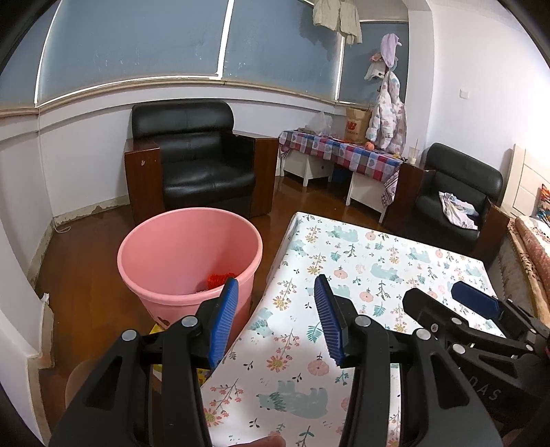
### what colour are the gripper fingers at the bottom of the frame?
The gripper fingers are black.

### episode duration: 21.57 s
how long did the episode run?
The episode ran for 21.57 s.

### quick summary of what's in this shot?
A wrist or gripper camera view of a room with a patterned cloth-covered surface, a round tub, armchairs and a table against the far side, with black gripper fingers in the foreground.

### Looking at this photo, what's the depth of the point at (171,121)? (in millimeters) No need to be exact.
Approx. 1195 mm

